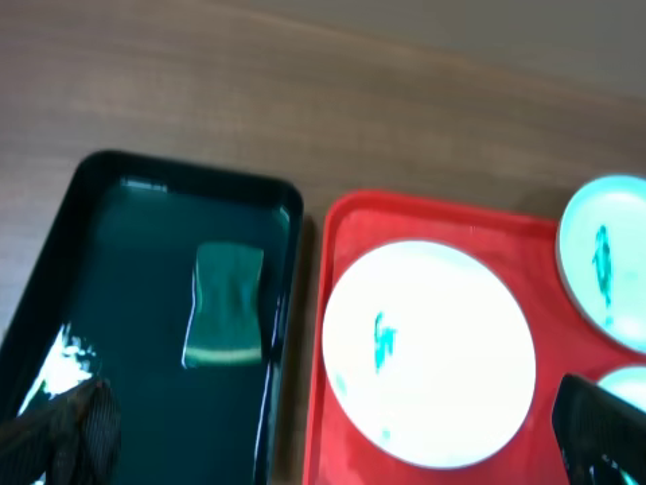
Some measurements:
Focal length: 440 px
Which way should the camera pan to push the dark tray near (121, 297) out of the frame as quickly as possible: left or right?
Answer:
right
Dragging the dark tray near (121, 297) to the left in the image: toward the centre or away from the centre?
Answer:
away from the centre
